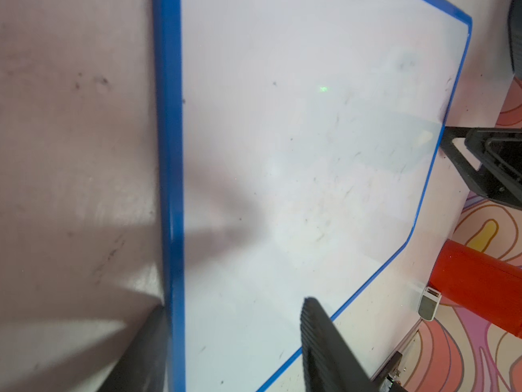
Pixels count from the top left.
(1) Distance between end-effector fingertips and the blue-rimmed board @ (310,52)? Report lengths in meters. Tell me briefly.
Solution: The blue-rimmed board is 0.098 metres away.
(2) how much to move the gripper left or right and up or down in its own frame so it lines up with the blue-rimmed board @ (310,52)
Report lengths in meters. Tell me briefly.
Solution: Shift 0.032 metres to the right and 0.078 metres up.
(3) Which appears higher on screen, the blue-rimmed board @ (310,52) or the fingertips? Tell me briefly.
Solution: The blue-rimmed board @ (310,52) is higher in the image.
